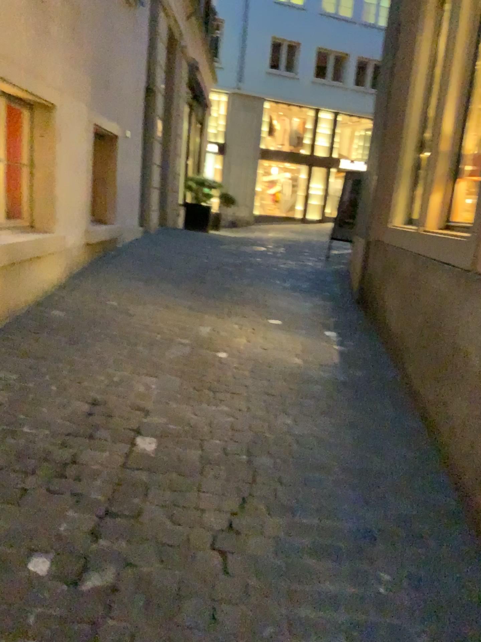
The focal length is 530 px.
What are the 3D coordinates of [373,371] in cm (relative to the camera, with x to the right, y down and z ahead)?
(86, 37, 344)

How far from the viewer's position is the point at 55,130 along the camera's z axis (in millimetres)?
4598

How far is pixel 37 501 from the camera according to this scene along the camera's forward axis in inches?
78.0

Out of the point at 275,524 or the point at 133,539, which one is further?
the point at 275,524

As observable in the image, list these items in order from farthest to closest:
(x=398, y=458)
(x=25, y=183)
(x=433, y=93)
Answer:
(x=25, y=183) → (x=433, y=93) → (x=398, y=458)

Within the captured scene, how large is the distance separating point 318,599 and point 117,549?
0.68m

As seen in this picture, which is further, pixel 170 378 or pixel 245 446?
pixel 170 378

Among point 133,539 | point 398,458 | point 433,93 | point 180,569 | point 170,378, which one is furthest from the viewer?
point 433,93

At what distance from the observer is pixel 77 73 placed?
489cm

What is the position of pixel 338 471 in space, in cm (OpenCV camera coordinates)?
(43, 68, 232)

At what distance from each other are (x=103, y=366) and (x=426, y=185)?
2309mm

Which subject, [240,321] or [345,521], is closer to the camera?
[345,521]

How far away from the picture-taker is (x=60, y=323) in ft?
12.4

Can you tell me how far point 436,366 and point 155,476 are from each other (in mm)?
1415

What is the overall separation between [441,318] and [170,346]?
5.92 ft

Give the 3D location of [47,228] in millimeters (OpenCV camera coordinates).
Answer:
(-1709, -762, 4754)

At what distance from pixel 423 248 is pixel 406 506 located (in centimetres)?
156

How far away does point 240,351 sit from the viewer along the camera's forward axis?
367 centimetres

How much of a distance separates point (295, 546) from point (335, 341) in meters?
2.26

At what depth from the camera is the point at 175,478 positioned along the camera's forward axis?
2.20 meters

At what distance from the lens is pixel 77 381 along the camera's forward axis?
2959mm

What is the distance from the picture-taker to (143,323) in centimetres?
400

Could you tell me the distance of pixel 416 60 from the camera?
14.4 ft
